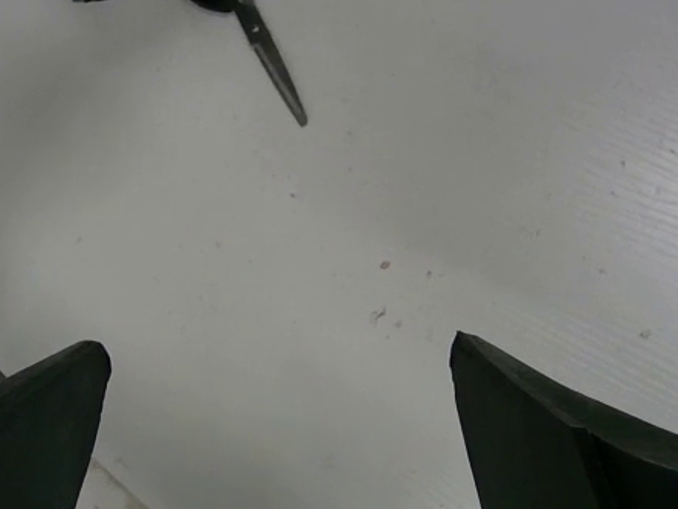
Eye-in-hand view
In terms of distance to the camera, between the surface at 367,81 and the surface at 5,425 the larger belongs to the surface at 367,81.
Measured point to point, the surface at 341,306 and the surface at 60,367 are 23 cm apart.
The camera is separated from the surface at 32,323 by 41 cm.
Of the surface at 60,367 and the surface at 497,321, nearest the camera position is the surface at 60,367.
The distance from the camera to the surface at 341,306 is 34 cm.
The 3D distance between the surface at 367,81 and the surface at 669,17 comes to 15 cm.
The surface at 669,17 sits 30 cm from the camera.
